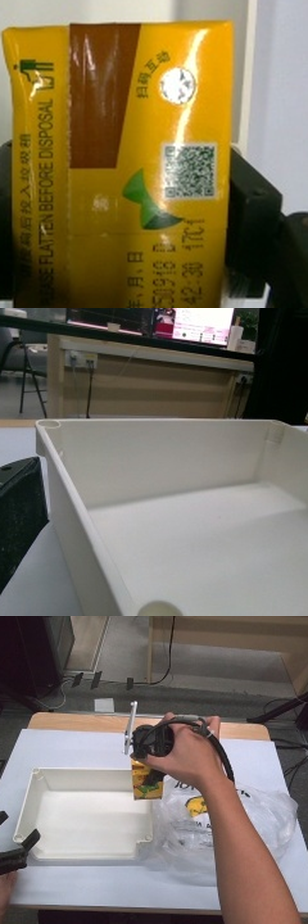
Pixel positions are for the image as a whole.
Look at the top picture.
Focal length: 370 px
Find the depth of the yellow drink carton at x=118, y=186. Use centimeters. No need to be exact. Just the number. 7
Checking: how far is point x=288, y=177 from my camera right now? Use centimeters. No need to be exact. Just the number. 30
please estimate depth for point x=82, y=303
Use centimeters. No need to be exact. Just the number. 7
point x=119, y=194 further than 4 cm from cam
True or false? true
